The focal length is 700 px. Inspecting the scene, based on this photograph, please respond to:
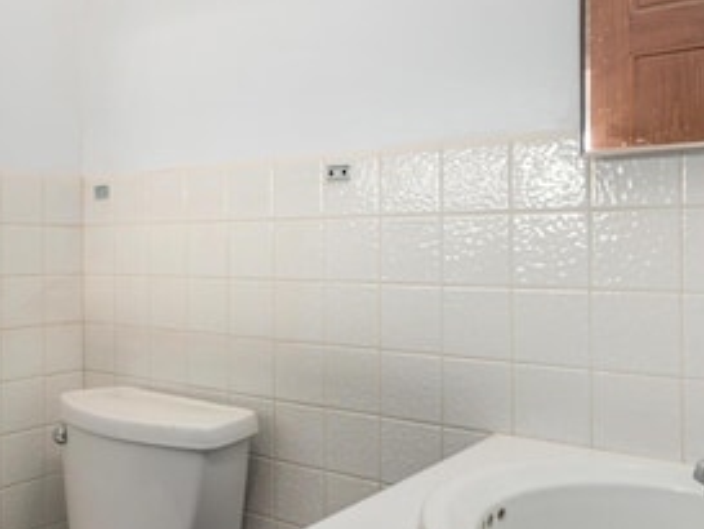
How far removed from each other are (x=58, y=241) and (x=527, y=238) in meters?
1.00

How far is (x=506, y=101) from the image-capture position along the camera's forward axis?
113cm

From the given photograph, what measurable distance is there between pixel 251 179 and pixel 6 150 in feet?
1.82

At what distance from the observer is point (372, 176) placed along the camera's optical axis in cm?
122

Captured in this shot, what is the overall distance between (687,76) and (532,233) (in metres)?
0.28

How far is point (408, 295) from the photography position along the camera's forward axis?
1.18 metres

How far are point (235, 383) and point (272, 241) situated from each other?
0.29 metres

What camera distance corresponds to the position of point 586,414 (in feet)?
3.52

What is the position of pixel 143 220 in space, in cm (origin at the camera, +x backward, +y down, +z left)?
(-147, -10, 46)

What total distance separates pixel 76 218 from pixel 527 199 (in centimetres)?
100

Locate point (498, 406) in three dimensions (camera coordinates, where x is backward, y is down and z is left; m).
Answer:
(-1.13, 0.21, -0.21)

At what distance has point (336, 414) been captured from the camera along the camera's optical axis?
4.11 feet

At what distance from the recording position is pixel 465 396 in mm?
1147

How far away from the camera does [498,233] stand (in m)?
1.12

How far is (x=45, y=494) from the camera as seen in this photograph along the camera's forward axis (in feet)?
4.85

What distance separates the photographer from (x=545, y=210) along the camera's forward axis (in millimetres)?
1093

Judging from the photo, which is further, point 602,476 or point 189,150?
point 189,150

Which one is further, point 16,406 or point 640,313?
point 16,406

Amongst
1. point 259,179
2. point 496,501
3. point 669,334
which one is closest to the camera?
point 496,501

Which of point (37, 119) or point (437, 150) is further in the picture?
point (37, 119)

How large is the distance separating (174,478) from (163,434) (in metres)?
0.08

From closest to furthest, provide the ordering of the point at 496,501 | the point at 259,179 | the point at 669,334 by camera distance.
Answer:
the point at 496,501 → the point at 669,334 → the point at 259,179

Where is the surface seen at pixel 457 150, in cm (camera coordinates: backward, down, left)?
(-115, -18, -15)
